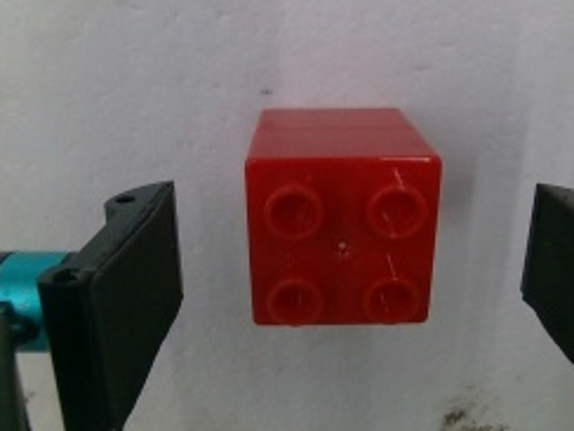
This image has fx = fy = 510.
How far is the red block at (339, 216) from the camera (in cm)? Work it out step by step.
Physical size ≈ 3.0 cm
Endpoints: (248, 216), (436, 216)
Size in the image = 436 − 248 = 188 px
Distance = focal length × physical size ÷ size in the image = 510 × 3.0 ÷ 188 = 8.1 cm
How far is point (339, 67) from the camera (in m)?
0.113
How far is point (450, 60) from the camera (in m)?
0.113
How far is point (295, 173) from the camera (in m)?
0.080
